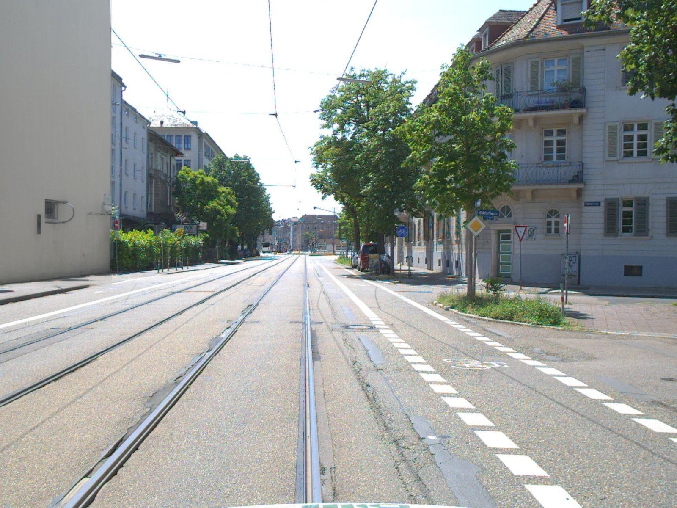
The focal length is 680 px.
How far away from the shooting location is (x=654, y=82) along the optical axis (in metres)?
12.5

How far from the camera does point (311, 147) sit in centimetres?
4700

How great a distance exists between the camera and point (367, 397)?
7.34 meters

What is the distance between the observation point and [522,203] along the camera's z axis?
111 feet

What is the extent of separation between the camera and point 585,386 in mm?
8350

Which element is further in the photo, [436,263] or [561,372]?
[436,263]

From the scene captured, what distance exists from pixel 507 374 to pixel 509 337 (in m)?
4.37

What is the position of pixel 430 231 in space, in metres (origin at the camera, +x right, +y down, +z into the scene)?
(6.72, -1.55, 50.24)

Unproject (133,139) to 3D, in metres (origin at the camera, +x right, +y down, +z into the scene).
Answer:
(-20.17, -10.71, 66.65)

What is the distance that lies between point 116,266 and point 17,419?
118 feet

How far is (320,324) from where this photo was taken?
1462cm

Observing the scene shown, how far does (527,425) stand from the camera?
20.8 ft

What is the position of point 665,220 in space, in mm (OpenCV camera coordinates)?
(14591, -1421, 30933)

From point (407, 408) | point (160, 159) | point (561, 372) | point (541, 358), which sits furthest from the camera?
point (160, 159)

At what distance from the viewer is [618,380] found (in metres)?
8.83

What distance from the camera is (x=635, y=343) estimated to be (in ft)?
40.4

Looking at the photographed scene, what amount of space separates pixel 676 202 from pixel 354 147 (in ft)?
58.8

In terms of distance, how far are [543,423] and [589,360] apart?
4509mm

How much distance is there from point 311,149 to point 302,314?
31815 millimetres

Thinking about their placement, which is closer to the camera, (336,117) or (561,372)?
(561,372)

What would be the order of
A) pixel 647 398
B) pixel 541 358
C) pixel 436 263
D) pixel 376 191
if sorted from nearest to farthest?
1. pixel 647 398
2. pixel 541 358
3. pixel 376 191
4. pixel 436 263

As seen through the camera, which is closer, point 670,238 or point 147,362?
point 147,362

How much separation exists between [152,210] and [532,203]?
5150cm
